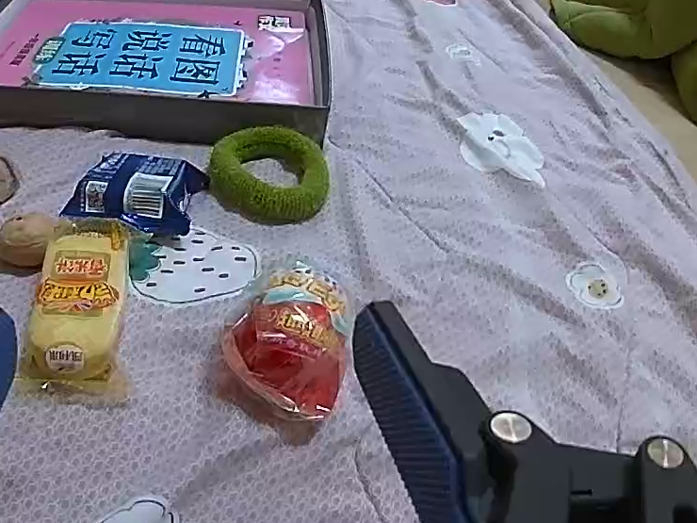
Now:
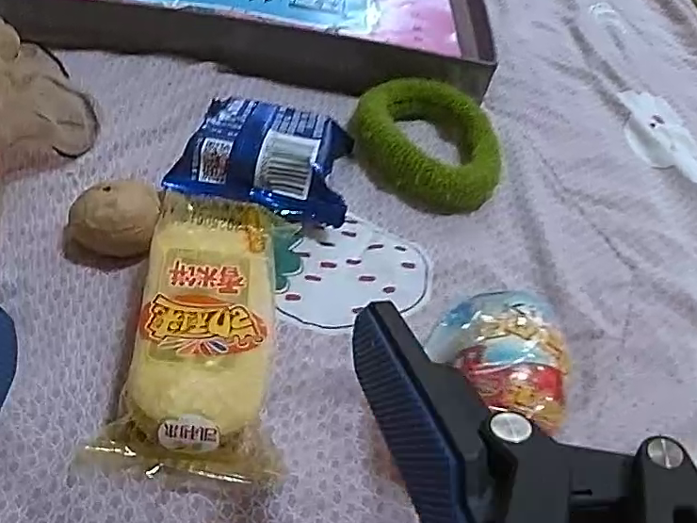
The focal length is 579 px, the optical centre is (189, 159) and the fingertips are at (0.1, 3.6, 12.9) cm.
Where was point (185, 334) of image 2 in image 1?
[64, 299]
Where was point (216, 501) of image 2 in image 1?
[90, 410]
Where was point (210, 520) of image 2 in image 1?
[86, 423]
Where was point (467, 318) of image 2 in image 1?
[263, 282]
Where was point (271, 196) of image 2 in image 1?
[136, 218]
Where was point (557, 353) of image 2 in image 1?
[324, 296]
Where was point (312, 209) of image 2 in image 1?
[166, 225]
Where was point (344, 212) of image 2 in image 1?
[189, 225]
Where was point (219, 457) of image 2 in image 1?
[88, 376]
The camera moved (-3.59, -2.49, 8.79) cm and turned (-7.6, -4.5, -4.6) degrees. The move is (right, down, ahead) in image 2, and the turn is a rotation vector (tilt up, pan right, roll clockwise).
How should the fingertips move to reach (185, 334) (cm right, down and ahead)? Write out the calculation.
Same point in image 1: (64, 299)
Lens distortion: small
With the camera's turn undone = (64, 299) rotated by (7.6, 4.5, 4.6) degrees = (106, 210)
Parallax in y = 210 - 334 = -124 px
Pixels from centre = 210 - 159 = 51 px
Depth = (focal length * move down - pixels from centre * move ahead) / parallax = (579 * (-2.49) - 51 * 8.79) / (-124) = (-1441.71 - 448.29) / (-124) = -1890 / (-124) = 15.2 cm
Right of the camera ~ -0.1 cm
Down from the camera ~ 4.8 cm
Offset = (right, down, depth) - fingertips = (-0.1, 4.8, 15.2) - (0.1, 3.6, 12.9) = (-0.2, 1.2, 2.3) cm
Would closing now pinch that exact spot? no
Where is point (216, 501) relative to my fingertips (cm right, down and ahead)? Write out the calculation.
Same point in image 1: (90, 410)
Lens distortion: too large to triangulate
Depth by eye ~ 13.8 cm
Right of the camera ~ 0.7 cm
Down from the camera ~ 9.3 cm
Offset = (right, down, depth) - fingertips = (0.7, 9.3, 13.8) - (0.1, 3.6, 12.9) = (0.6, 5.7, 0.9) cm
Would closing now pinch that exact spot? no
